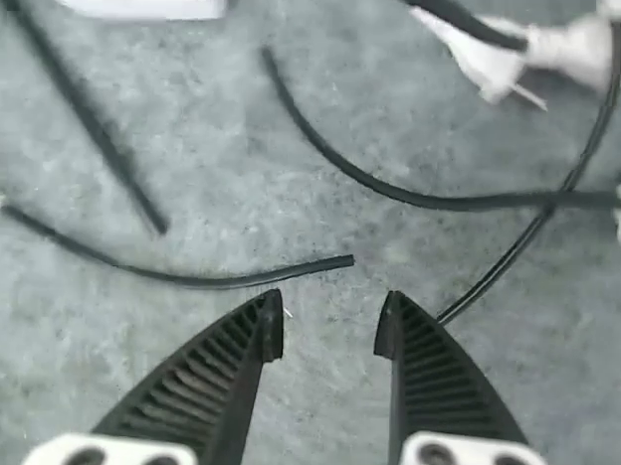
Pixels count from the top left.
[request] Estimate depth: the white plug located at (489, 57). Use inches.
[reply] That's 5.5 in.
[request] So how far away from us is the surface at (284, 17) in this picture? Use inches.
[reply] Looks like 6.0 in.
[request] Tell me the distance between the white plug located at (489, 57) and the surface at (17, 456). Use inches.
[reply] Around 8.9 in, point to point.
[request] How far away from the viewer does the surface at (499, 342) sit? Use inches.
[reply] That's 6.5 in.
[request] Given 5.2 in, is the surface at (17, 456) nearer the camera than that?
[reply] no
